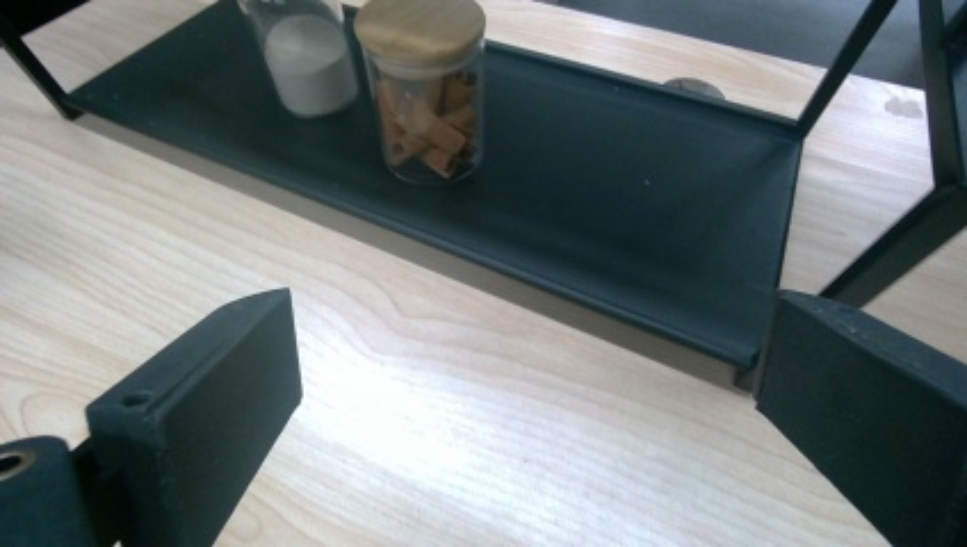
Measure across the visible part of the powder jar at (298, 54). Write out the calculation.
True span ≈ 5.4 cm
Endpoints: (264, 61), (347, 44)
Span in pixels = √((347 − 264)² + (61 − 44)²) = 85 px
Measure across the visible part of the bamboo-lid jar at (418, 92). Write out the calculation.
True span ≈ 5.9 cm
Endpoints: (372, 92), (482, 92)
Span in pixels = 482 − 372 = 110 px
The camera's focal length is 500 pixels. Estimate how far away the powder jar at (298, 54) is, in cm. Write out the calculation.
Depth = focal length × true span ÷ span in pixels = 500 × 5.4 ÷ 85 = 31.8 cm
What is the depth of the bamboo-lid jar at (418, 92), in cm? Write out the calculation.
Depth = focal length × true span ÷ span in pixels = 500 × 5.9 ÷ 110 = 26.8 cm
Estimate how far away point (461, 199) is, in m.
0.300
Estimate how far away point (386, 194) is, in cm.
30.2
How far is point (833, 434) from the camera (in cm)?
7.7
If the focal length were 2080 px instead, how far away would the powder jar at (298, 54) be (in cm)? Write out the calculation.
Depth = focal length × true span ÷ span in pixels = 2080 × 5.4 ÷ 85 = 132.1 cm
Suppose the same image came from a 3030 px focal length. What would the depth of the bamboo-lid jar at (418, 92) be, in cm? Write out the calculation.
Depth = focal length × true span ÷ span in pixels = 3030 × 5.9 ÷ 110 = 162.5 cm
